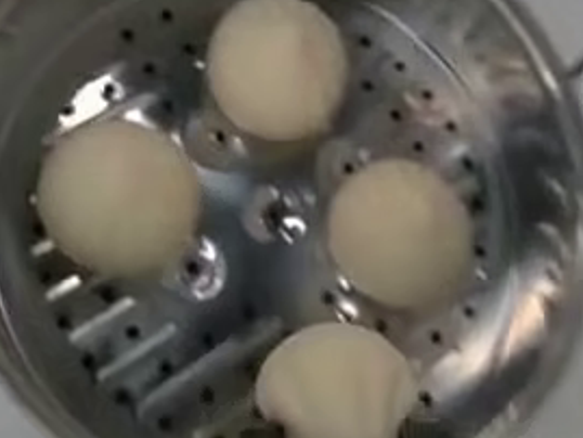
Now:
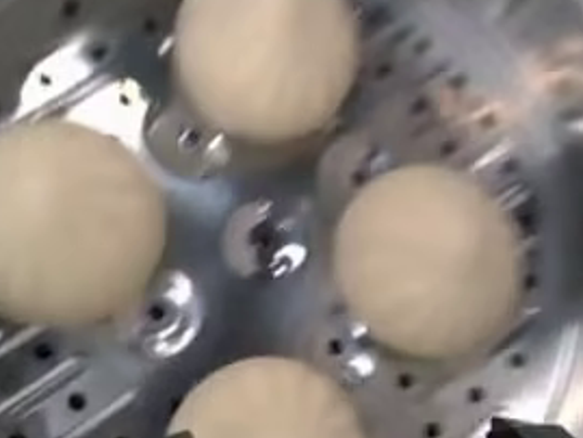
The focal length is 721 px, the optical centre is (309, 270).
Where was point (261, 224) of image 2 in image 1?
[272, 203]
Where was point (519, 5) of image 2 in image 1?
[474, 35]
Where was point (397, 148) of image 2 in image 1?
[379, 146]
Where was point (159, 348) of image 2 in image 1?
[194, 294]
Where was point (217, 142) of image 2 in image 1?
[239, 139]
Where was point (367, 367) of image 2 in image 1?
[353, 311]
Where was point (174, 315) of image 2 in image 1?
[205, 270]
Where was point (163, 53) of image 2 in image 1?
[198, 70]
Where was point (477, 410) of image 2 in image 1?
[438, 348]
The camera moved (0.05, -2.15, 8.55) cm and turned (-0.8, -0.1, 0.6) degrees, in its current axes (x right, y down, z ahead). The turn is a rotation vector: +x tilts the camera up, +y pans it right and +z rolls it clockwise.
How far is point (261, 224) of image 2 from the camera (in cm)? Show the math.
In image 1: (272, 203)
Lens distortion: small
Without the rotation = (272, 203) rotated by (0.8, 0.1, -0.6) degrees = (272, 193)
Shift in y = 193 − 224 = -31 px
Pixels from centre = 193 − 270 = -77 px
Depth = (focal length × move down − pixels from centre × move ahead) ÷ shift = (721 × (-2.15) − (-77) × 8.55) ÷ (-31) = (-1550.15 − (-658.35)) ÷ (-31) = -891.8 ÷ (-31) = 28.8 cm
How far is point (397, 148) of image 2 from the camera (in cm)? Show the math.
In image 1: (379, 146)
Lens distortion: small
Without the rotation = (379, 146) rotated by (0.8, 0.1, -0.6) degrees = (379, 135)
Shift in x = 379 − 397 = -18 px
Pixels from centre = 379 − 309 = 70 px
Depth = (focal length × move right − pixels from centre × move ahead) ÷ shift = (721 × 0.05 − 70 × 8.55) ÷ (-18) = (36.05 − 598.5) ÷ (-18) = -562.45 ÷ (-18) = 31.2 cm
